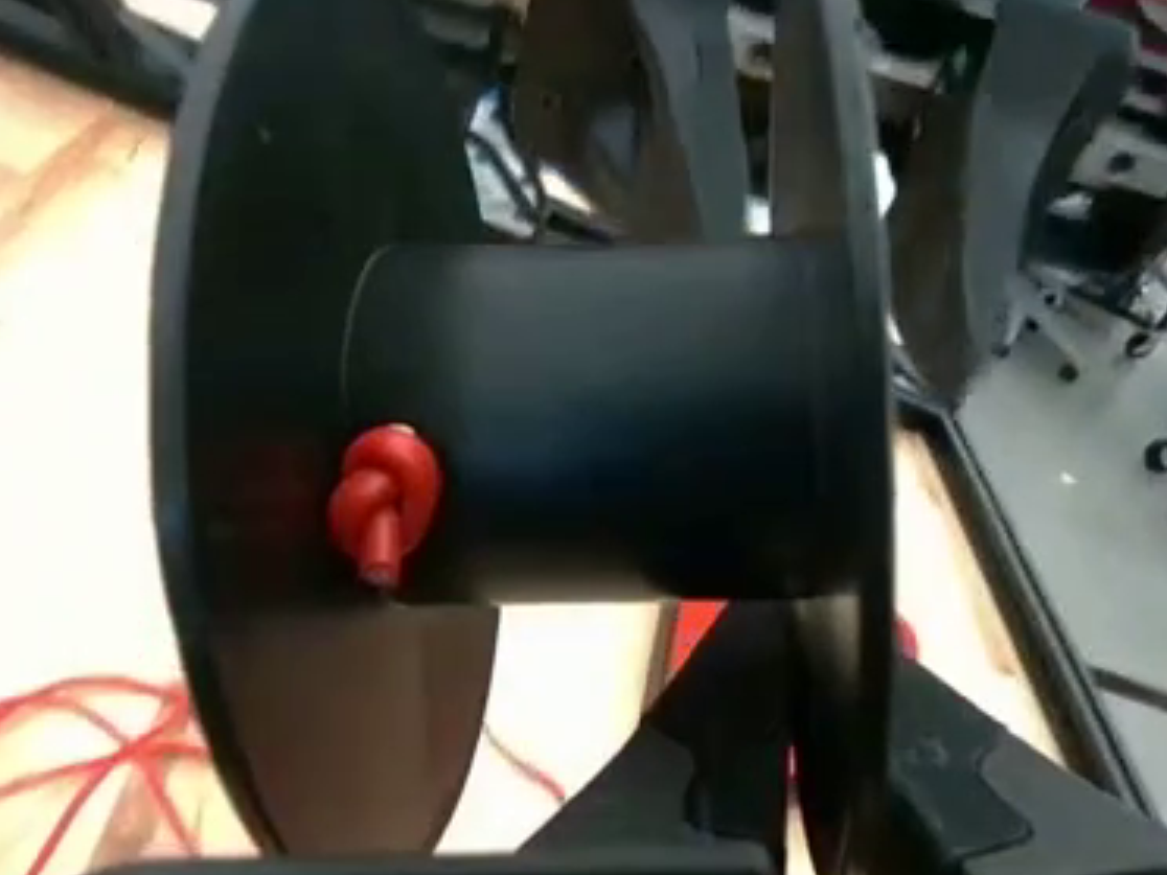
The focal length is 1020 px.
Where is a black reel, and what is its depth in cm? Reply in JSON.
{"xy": [632, 390], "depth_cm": 8.7}
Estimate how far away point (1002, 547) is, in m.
0.561
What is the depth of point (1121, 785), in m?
0.429
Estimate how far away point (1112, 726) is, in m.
0.463
